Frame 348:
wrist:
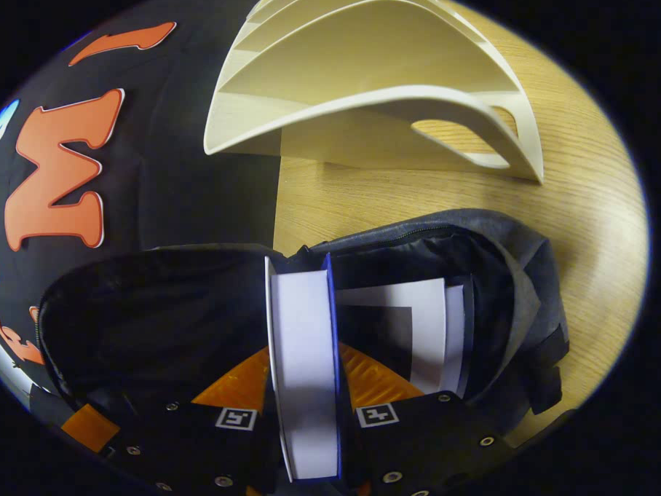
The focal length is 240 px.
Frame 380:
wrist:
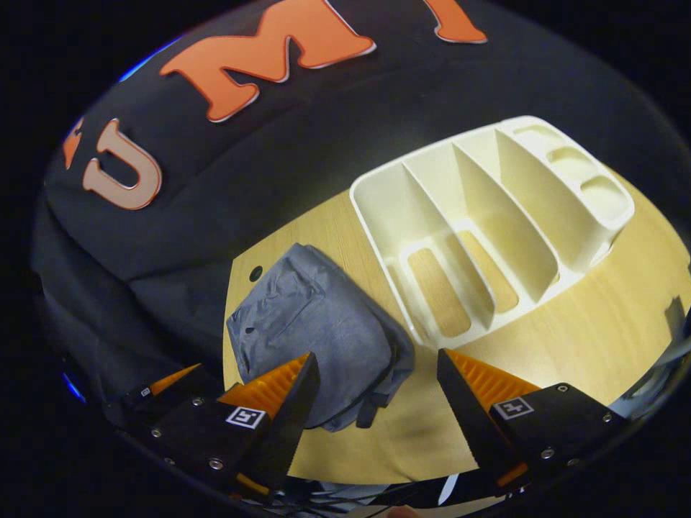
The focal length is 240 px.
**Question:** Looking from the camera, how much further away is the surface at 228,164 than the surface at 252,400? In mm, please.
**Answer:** Around 317 mm, I think.

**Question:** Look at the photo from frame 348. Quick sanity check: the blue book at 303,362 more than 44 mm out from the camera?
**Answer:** yes

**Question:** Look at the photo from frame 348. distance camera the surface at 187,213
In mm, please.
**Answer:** I'd say 385 mm.

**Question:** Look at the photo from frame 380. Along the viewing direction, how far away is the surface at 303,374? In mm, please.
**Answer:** The surface at 303,374 sits about 117 mm away.

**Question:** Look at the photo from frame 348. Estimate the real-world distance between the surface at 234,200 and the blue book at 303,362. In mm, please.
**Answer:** I get 426 mm.

